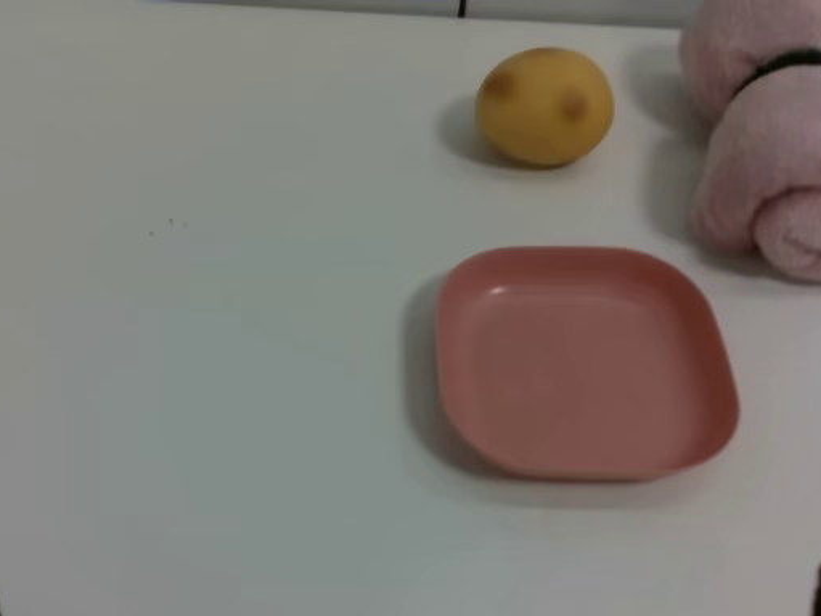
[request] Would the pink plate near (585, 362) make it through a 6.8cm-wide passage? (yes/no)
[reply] no
